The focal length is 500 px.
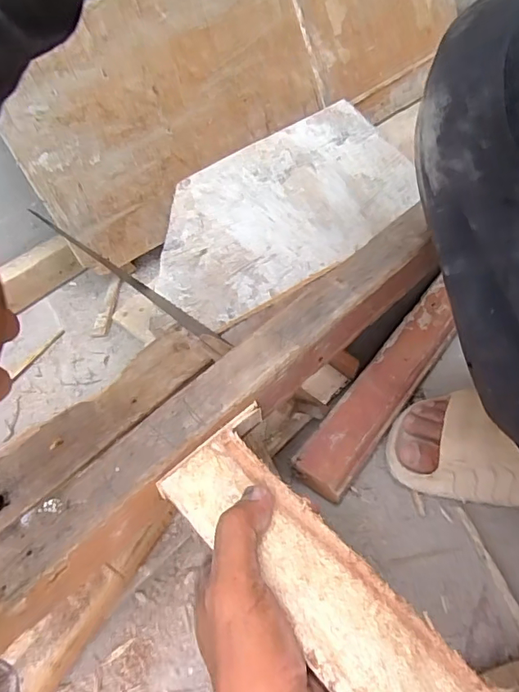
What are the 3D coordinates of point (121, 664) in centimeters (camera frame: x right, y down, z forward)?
(-12.9, 29.9, 46.6)

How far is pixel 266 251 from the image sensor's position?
2.350ft

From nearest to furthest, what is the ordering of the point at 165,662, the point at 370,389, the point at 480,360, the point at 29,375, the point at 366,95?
1. the point at 480,360
2. the point at 165,662
3. the point at 370,389
4. the point at 29,375
5. the point at 366,95

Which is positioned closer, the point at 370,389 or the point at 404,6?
the point at 370,389

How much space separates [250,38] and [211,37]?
0.07m

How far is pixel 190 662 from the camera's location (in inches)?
18.17

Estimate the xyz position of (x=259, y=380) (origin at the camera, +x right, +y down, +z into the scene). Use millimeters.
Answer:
(0, 25, 354)

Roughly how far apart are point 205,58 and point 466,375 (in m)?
0.58

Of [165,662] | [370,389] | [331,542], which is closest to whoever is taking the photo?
[331,542]

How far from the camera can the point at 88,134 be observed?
0.67 m

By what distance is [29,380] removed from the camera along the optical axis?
68.0cm

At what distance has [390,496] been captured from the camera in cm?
54.8

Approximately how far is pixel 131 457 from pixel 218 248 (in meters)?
0.44

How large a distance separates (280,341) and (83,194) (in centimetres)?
45.2

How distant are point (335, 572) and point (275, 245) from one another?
1.714 ft

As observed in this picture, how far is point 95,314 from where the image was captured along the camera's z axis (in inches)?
29.19

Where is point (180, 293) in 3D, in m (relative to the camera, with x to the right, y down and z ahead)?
(-0.108, -0.072, 0.678)

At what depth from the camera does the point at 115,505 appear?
1.005 ft

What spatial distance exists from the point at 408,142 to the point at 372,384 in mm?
562

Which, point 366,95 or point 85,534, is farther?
point 366,95

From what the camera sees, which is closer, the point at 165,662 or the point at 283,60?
the point at 165,662

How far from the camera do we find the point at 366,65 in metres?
0.86

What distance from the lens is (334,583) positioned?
26.9 centimetres
